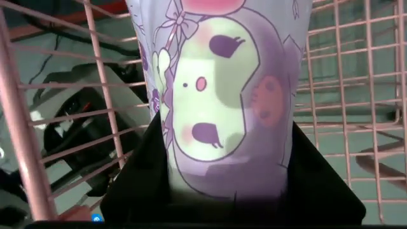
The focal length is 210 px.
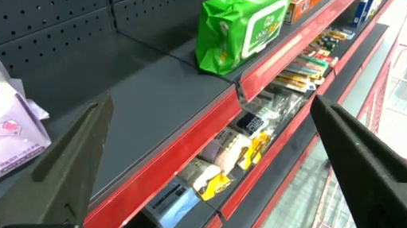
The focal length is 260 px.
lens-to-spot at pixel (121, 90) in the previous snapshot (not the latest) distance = 66.7 centimeters.
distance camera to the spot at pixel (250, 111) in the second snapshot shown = 83.3 centimeters.
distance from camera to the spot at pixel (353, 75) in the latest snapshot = 178.0 centimeters.
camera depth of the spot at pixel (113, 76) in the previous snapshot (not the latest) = 65.5 centimeters.
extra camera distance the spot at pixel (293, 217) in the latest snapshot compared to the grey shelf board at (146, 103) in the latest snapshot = 85.3 centimeters.
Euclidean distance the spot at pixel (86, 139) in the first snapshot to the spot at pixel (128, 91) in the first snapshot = 25.5 centimeters.
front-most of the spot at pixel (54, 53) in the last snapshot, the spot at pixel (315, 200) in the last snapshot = The spot at pixel (54, 53) in the last snapshot.
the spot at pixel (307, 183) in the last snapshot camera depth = 135.4 centimeters.
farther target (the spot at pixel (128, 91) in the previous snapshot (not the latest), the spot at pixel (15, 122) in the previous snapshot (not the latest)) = The spot at pixel (128, 91) in the previous snapshot (not the latest).
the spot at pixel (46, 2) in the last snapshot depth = 44.3 centimeters.
